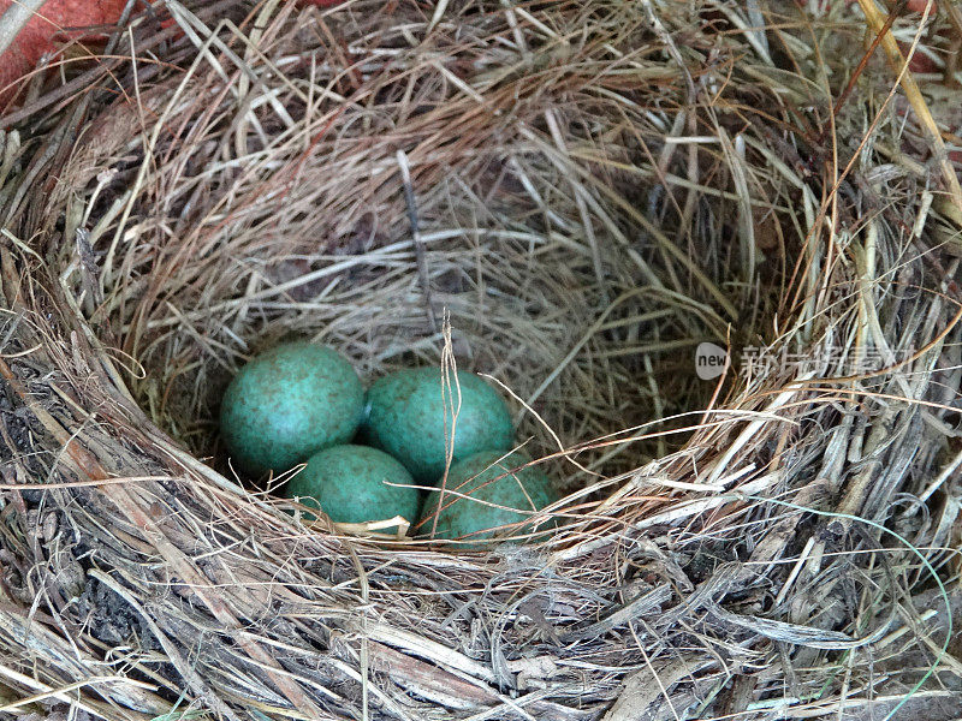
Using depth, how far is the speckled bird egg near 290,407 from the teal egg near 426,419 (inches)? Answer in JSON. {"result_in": 1.0}
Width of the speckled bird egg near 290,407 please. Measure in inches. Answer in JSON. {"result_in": 0.8}
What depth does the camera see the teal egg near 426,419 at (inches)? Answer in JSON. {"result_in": 9.5}
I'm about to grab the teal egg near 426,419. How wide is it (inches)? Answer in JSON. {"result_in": 0.8}
